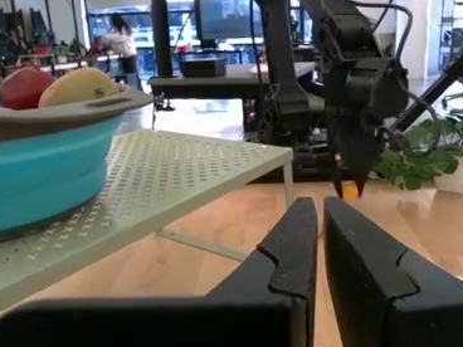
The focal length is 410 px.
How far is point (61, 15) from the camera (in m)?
5.087
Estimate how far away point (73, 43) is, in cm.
507.9
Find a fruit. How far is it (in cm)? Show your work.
Pixel: (86, 84)
Edge pixels: (44, 91), (111, 80)
Size in the image = sqrt((111 - 44)^2 + (91 - 80)^2) = 68 px
Physical size: about 4.9 cm
Depth = focal length * physical size / size in the image = 410 * 4.9 / 68 = 29.5 cm
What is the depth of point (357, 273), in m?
0.074
